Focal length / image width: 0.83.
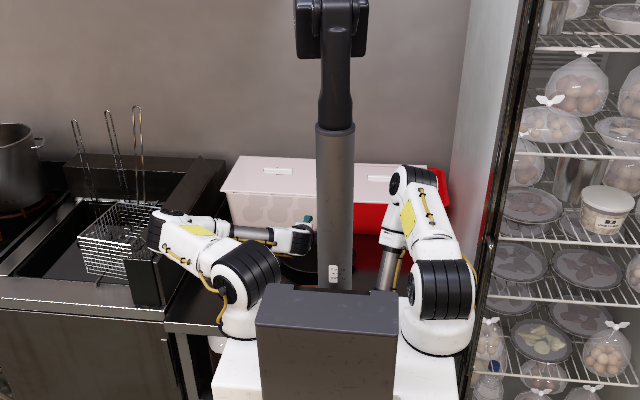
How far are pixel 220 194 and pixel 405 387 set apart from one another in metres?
1.198

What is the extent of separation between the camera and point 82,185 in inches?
77.51

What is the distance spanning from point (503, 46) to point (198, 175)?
105.3cm

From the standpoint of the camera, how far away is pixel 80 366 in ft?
5.329

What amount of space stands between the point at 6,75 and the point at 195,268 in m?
1.426

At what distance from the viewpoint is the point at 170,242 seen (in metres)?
1.092

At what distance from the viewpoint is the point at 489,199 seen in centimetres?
114.2

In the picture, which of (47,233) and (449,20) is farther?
(47,233)

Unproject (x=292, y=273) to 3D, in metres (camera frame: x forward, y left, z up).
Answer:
(1.593, 0.082, -0.220)

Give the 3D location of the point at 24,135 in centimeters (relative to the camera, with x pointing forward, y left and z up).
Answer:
(192.2, 106.6, 23.3)

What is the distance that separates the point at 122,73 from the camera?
6.181 ft

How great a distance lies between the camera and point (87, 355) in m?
1.594

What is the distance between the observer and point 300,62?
178.3 centimetres

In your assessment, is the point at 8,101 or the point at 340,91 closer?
the point at 340,91

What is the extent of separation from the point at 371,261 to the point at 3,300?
1.071 metres

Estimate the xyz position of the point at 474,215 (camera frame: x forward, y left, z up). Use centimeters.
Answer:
(130.7, -37.9, -3.8)

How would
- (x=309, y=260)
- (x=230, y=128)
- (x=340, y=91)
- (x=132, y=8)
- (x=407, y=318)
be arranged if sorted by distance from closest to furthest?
(x=340, y=91), (x=407, y=318), (x=309, y=260), (x=132, y=8), (x=230, y=128)

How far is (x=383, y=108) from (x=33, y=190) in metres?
1.253

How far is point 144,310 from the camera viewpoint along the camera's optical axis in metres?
1.467

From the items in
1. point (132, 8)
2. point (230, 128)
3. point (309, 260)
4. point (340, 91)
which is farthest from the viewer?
point (230, 128)

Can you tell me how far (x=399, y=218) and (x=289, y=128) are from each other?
87.3 centimetres

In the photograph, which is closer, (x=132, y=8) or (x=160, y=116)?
(x=132, y=8)

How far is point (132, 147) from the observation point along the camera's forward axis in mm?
2034
